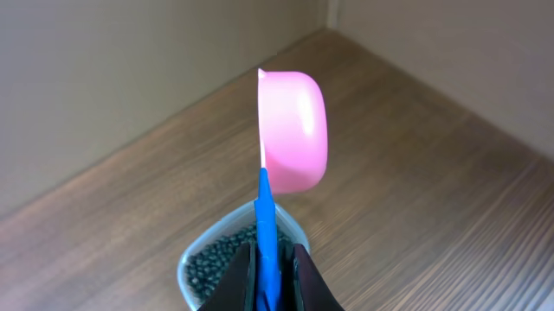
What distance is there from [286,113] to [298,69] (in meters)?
0.531

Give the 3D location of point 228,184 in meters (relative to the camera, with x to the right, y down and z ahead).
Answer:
(-0.079, 0.051, 0.489)

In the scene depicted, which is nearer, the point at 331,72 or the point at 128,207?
the point at 128,207

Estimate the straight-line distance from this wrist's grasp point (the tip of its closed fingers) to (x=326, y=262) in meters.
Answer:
0.341

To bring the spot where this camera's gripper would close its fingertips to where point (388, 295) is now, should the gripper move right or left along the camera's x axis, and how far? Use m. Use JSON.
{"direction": "right", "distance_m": 0.154}

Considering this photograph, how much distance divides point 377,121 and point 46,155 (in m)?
0.591

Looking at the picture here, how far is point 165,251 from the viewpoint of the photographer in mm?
435

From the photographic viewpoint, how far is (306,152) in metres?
0.130

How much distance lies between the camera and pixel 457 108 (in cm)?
53.1

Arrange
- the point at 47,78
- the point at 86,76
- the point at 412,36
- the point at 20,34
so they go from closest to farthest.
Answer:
1. the point at 20,34
2. the point at 47,78
3. the point at 86,76
4. the point at 412,36

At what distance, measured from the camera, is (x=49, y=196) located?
0.511m

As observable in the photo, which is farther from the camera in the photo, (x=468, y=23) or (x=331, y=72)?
(x=331, y=72)

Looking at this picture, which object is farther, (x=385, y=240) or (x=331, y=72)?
(x=331, y=72)

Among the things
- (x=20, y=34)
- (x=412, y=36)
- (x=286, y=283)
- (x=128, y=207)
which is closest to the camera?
(x=286, y=283)

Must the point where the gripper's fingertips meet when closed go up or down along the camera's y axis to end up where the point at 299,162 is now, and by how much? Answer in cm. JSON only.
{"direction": "up", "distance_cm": 3.1}

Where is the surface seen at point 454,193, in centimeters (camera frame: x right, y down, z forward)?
(28.5, 6.2, 44.1)

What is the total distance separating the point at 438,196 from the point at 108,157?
1.959 feet

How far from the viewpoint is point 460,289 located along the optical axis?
0.370 m

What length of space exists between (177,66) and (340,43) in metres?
0.382

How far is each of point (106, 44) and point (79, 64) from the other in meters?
0.050

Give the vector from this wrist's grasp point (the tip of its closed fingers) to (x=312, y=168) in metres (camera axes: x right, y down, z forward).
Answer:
(0.018, -0.029, 0.039)

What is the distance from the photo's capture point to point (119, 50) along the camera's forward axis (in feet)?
1.443

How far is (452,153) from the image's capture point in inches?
18.90

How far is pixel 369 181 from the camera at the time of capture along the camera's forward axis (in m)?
0.467

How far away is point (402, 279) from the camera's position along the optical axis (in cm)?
38.3

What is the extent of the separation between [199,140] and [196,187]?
10.3 cm

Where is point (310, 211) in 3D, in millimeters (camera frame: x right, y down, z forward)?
(58, 90, 448)
